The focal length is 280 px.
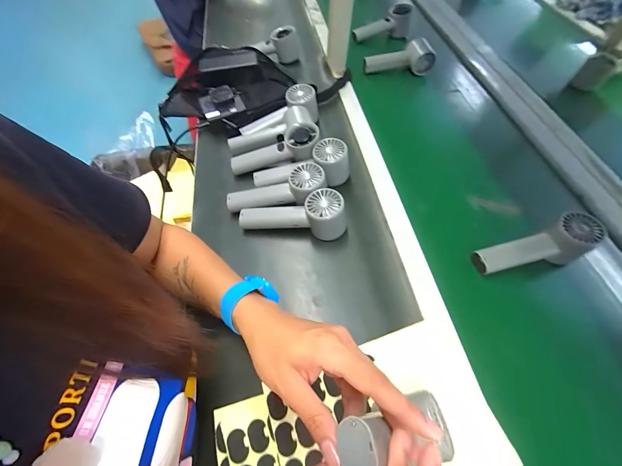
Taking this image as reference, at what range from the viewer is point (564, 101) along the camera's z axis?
0.679 meters

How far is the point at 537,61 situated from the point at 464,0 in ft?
1.615

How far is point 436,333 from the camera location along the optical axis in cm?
33.8

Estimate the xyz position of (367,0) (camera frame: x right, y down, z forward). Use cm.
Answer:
(20.9, -86.5, 102.9)

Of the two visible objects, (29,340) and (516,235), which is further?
(516,235)

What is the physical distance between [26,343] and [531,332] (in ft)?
1.682

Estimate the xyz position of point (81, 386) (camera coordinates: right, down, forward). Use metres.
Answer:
(-0.135, 0.090, 0.163)

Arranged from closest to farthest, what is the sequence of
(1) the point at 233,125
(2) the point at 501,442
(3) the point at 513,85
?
(2) the point at 501,442, (1) the point at 233,125, (3) the point at 513,85

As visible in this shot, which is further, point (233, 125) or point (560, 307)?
point (233, 125)

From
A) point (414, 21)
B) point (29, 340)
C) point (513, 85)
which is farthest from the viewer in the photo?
point (414, 21)

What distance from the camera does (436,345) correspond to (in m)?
0.332

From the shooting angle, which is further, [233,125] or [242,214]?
[233,125]

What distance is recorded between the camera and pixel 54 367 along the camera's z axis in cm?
14.6

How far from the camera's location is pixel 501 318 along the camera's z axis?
398 millimetres

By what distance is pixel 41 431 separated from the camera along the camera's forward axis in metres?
0.145

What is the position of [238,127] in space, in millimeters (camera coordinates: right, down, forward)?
(-137, -199, 525)

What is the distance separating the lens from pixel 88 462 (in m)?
0.156

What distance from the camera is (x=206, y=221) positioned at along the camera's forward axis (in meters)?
0.476

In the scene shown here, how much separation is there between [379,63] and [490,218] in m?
0.440

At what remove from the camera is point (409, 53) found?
62.3 cm

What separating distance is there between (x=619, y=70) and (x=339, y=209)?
725 mm

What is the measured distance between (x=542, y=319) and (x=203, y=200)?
1.811ft

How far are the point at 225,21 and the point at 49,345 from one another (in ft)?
4.082
